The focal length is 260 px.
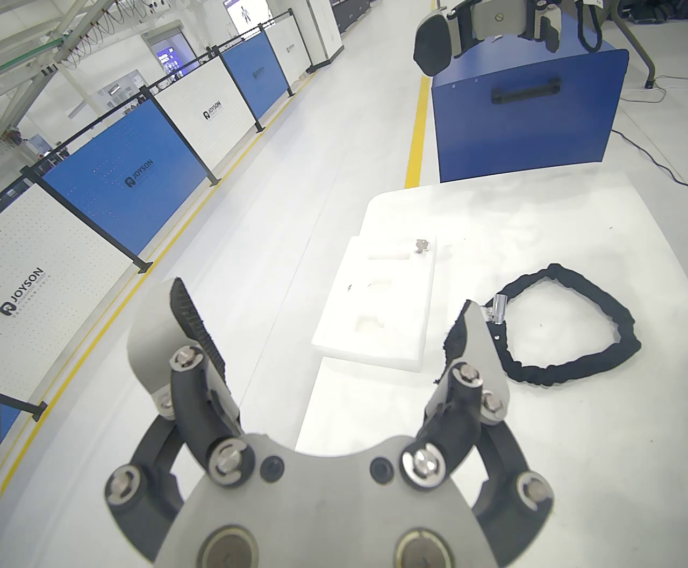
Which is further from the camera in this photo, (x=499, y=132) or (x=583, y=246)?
(x=499, y=132)

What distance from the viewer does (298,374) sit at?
1.25 metres

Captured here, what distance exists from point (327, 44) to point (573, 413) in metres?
6.87

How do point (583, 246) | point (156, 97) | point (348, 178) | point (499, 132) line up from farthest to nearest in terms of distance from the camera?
point (156, 97), point (348, 178), point (499, 132), point (583, 246)

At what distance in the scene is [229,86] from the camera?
3522 mm

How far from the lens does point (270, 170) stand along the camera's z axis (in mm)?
2927

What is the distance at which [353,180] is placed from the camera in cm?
212.4

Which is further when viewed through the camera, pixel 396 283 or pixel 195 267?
pixel 195 267

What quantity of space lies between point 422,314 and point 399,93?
11.045 feet

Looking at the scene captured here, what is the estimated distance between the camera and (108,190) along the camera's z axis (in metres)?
2.50

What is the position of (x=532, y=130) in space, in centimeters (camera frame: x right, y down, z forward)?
(50.4, -39.2, 60.2)

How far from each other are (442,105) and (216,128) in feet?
12.36

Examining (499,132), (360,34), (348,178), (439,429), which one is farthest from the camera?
(360,34)

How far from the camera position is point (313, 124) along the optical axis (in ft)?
10.90

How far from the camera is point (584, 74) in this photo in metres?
0.49

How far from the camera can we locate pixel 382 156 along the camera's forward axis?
2.19m

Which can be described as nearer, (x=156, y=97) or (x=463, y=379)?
(x=463, y=379)

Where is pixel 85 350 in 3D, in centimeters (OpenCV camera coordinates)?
(-218.5, 55.9, 217.3)

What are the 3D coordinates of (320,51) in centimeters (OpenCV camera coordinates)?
(-18.0, -474.7, 493.1)

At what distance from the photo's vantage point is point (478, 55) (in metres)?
0.67

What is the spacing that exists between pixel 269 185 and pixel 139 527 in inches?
115.39

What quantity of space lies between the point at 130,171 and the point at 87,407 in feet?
7.70

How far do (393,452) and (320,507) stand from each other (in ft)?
0.07
